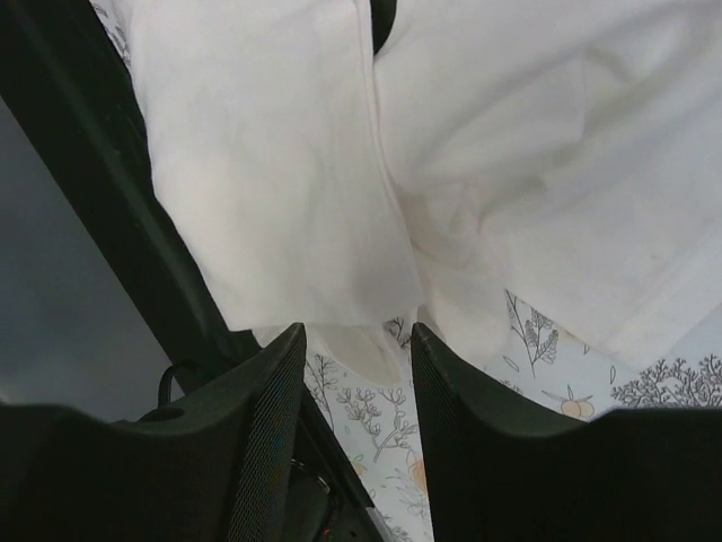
The lateral shift required before the jaws line up with the white cloth near (254, 90) is 4.5 cm left.
Depth-wise, along the approach, the white cloth near (254, 90) lies in front of the fingers by 10.1 cm.
